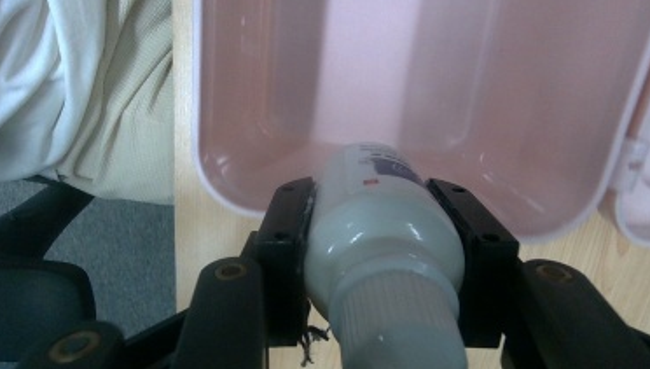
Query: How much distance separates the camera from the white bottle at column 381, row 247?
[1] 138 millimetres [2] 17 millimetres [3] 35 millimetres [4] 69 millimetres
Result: 4
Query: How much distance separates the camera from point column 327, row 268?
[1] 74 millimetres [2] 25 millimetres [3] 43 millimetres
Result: 1
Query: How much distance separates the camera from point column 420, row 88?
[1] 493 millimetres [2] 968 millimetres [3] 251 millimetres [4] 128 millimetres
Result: 3
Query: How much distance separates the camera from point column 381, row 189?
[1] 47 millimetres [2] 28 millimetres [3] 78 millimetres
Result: 3
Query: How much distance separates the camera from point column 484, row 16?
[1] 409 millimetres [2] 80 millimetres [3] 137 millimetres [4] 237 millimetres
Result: 4
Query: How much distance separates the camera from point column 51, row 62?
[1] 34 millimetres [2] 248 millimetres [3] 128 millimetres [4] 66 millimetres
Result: 2
